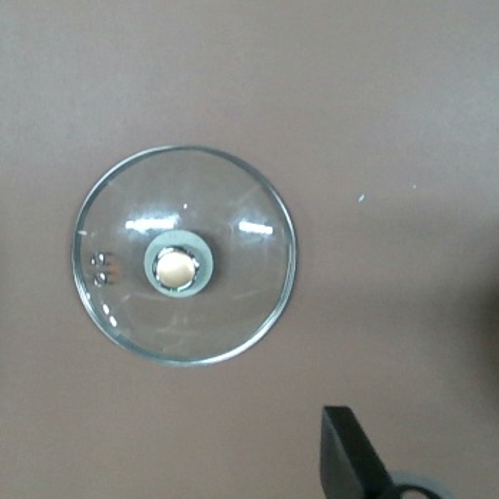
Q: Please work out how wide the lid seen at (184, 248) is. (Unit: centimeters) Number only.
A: 23.9
